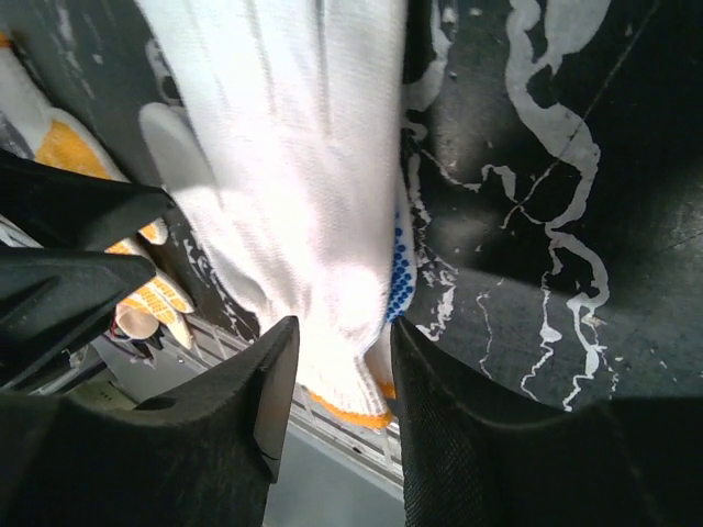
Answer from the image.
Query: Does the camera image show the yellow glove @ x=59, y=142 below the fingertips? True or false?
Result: False.
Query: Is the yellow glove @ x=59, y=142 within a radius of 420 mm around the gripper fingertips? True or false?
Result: True.
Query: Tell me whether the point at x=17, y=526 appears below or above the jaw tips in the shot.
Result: Below.
